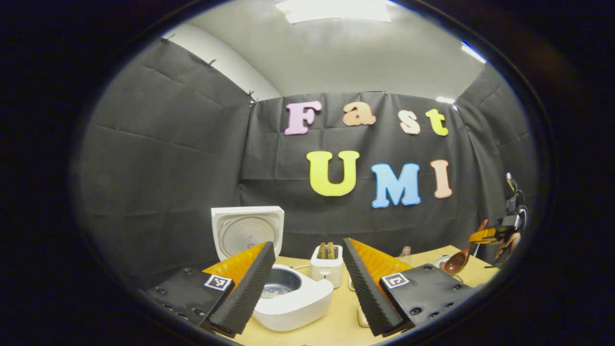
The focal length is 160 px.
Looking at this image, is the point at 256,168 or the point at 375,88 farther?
the point at 375,88

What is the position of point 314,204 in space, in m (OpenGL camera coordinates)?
(0.047, -0.216, -0.959)

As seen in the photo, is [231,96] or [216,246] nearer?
[216,246]

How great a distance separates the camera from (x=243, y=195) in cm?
109.6

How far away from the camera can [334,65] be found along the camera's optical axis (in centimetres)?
200.1

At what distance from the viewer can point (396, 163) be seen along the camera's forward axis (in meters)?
0.89

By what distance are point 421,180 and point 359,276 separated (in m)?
1.02

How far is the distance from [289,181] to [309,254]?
57.8 cm

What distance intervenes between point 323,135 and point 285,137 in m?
0.29

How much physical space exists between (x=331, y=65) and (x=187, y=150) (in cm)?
263.6

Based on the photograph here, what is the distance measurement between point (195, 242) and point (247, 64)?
2.99m

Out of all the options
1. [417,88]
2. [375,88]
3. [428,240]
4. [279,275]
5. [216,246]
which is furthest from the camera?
[375,88]

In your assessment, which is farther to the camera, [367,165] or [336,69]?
[336,69]

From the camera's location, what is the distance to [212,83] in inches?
30.92

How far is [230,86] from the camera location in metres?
1.01

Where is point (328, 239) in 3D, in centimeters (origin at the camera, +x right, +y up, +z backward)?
(13.2, -46.3, -88.6)

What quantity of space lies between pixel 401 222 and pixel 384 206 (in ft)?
0.56

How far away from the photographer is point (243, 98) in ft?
4.01

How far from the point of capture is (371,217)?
2.793 feet

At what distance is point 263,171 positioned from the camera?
110.9 cm

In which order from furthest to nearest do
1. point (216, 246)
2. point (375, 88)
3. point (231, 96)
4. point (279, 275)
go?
point (375, 88) → point (231, 96) → point (279, 275) → point (216, 246)

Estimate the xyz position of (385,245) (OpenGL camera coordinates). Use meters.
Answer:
(0.482, -0.500, -0.772)

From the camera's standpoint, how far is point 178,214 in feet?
1.97
